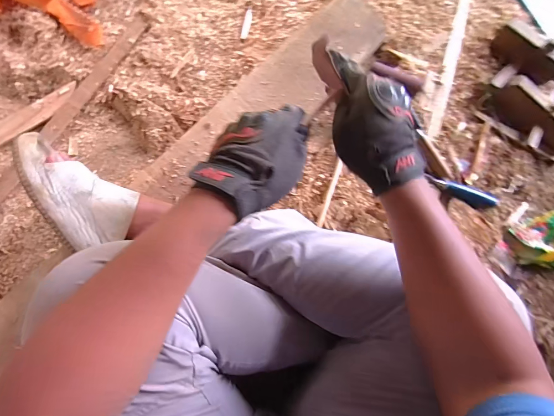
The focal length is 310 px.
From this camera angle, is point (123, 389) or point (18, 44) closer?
point (123, 389)

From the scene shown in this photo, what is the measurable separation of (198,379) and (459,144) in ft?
2.05

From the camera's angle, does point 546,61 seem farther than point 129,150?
Yes

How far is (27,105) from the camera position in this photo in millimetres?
567

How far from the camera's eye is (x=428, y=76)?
648 millimetres

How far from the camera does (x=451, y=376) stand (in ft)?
1.09

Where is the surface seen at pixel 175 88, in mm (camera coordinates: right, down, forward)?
(-200, -233, 608)

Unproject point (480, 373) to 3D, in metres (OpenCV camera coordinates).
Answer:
(0.200, 0.164, 0.311)

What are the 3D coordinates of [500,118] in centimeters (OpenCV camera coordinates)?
(47.1, -18.7, 68.9)

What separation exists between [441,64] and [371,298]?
1.717 feet

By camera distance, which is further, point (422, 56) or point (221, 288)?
point (422, 56)

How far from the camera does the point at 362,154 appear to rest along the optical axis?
1.122ft

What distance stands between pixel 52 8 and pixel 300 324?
715mm

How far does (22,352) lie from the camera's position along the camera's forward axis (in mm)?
231

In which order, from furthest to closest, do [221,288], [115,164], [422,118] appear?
[422,118], [115,164], [221,288]

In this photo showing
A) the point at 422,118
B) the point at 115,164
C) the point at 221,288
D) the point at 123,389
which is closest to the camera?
the point at 123,389

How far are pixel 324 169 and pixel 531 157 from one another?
1.430 ft

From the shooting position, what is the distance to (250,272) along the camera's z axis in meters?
0.44

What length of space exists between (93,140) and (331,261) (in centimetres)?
48.9

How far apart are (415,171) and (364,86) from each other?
0.345 ft

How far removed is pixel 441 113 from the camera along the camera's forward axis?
64.1 centimetres

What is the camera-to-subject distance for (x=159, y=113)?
1.898 ft

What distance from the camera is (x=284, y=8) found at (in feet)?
2.15
